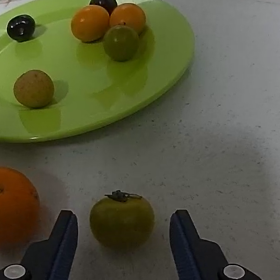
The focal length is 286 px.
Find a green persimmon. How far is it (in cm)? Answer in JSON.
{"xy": [121, 221], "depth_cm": 11.7}
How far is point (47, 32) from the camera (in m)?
0.261
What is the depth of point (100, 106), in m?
0.172
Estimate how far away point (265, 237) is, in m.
0.127
